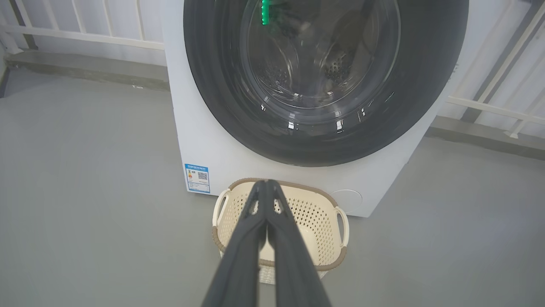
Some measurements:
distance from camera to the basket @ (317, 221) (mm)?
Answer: 561
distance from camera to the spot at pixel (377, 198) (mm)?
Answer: 581
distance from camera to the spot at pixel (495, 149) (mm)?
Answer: 1260
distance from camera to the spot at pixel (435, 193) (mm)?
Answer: 809
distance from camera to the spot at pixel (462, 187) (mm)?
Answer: 868
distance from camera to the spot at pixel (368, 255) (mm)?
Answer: 546
